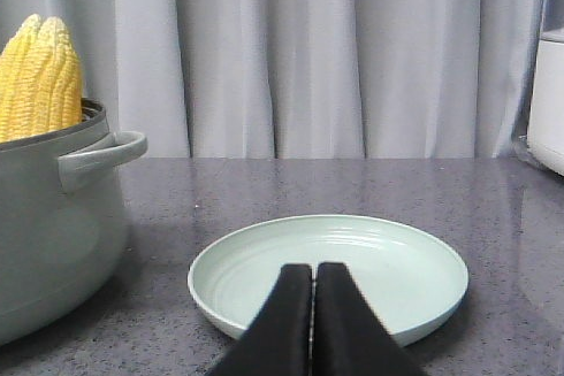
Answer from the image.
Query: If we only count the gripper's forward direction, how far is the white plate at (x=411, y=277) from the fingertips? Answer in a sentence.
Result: For the fingertips to be even with the white plate at (x=411, y=277), the arm must advance 26.4 centimetres.
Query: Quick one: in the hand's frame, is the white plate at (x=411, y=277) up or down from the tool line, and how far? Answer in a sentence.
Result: The gripper's vertical error to the white plate at (x=411, y=277), expressed in its own frame, is 16.2 centimetres down.
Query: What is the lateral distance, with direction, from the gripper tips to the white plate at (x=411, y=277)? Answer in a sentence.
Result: The left/right displacement of the white plate at (x=411, y=277) relative to the tool tip is 7.5 centimetres to the right.
